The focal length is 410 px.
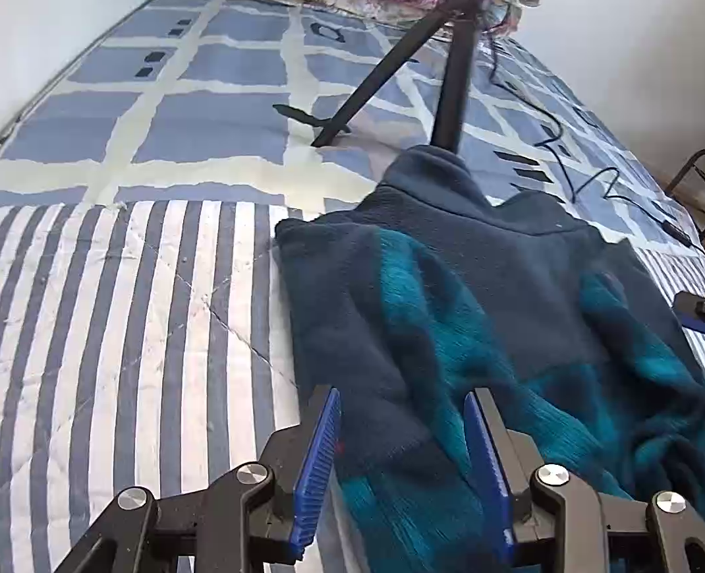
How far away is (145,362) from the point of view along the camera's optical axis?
0.17 meters

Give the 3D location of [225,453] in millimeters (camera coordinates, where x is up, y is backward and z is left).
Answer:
(-72, -161, 57)

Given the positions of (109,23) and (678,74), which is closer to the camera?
(109,23)

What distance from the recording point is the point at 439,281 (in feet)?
0.68

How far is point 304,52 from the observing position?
0.49 metres

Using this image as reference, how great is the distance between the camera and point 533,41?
120.5cm

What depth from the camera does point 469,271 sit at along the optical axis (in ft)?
0.77

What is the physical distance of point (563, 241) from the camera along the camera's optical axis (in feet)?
0.96

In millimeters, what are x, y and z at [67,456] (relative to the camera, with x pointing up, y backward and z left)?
(-72, -134, 128)

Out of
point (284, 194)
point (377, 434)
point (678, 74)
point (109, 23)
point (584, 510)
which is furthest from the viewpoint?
point (678, 74)

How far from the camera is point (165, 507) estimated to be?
6.9cm

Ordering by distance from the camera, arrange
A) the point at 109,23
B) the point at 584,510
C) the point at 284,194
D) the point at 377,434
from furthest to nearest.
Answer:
the point at 109,23, the point at 284,194, the point at 377,434, the point at 584,510

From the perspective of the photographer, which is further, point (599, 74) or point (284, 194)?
point (599, 74)

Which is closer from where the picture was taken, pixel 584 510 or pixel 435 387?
pixel 584 510

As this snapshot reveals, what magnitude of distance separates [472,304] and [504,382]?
0.153 ft

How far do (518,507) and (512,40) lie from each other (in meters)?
1.45

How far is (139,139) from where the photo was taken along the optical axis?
0.957 feet

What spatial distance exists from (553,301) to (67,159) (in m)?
0.38

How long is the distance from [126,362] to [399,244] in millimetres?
150

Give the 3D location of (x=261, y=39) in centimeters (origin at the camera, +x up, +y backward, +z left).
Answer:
(34.9, -49.3, 13.8)

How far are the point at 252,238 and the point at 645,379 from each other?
0.866 ft

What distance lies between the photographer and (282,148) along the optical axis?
0.33 m

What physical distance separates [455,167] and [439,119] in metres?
0.04
